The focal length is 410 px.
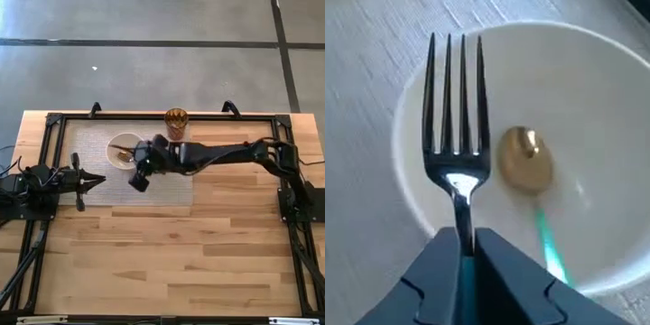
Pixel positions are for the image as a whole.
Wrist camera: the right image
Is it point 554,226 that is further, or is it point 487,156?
point 554,226

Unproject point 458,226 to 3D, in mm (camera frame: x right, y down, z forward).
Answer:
(-8, 17, 107)

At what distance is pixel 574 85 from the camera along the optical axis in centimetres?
24.3

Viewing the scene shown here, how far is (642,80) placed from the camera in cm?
23.5

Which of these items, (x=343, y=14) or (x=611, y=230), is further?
(x=343, y=14)

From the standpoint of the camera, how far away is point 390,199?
9.98 inches

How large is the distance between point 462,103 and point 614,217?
5.86 inches

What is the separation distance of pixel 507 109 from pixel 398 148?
83mm

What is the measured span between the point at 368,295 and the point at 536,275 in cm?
17.5

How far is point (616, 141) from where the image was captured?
0.25 m

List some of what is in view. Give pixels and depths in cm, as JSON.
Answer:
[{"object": "round white ceramic bowl", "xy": [612, 147], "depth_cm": 25.3}]

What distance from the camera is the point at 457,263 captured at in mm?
82

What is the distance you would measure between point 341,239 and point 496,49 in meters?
0.14

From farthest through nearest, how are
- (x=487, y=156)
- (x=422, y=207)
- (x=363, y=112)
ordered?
(x=363, y=112)
(x=422, y=207)
(x=487, y=156)

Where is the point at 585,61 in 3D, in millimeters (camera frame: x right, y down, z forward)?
(53, -56, 237)

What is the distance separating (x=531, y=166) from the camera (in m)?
0.25

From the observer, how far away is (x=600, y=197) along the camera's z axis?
0.870ft

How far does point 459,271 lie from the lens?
0.08m
